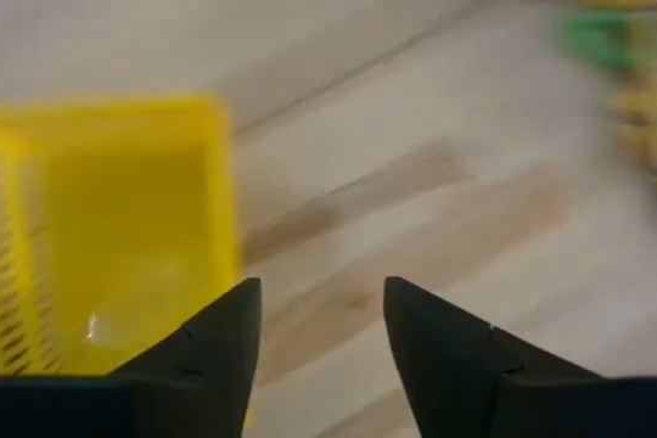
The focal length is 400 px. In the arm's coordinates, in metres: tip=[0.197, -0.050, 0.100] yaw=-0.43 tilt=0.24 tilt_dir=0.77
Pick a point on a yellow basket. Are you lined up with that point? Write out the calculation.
Yellow basket: at (89, 190)
Going straight down, the gripper lands at: (289, 230)
Error right in the picture: about -0.111 m
Error up in the picture: about 0.024 m
Picture right, in the arm's axes = (cos(yaw), sin(yaw)) = (cos(-0.43), sin(-0.43)) = (0.909, -0.417)
Picture up, in the arm's axes = (-sin(yaw), cos(yaw)) = (0.417, 0.909)
Move = error right * picture right + error up * picture up = -0.111 * (0.909, -0.417) + 0.024 * (0.417, 0.909) = (-0.091, 0.068) m
Target = tip + move = (0.197, -0.050) + (-0.091, 0.068) = (0.106, 0.018) m
Length of the move = sqrt((-0.091)^2 + 0.068^2) = 0.114 m
Lined up (within 0.02 m)? 0.114 >= 0.02, so no
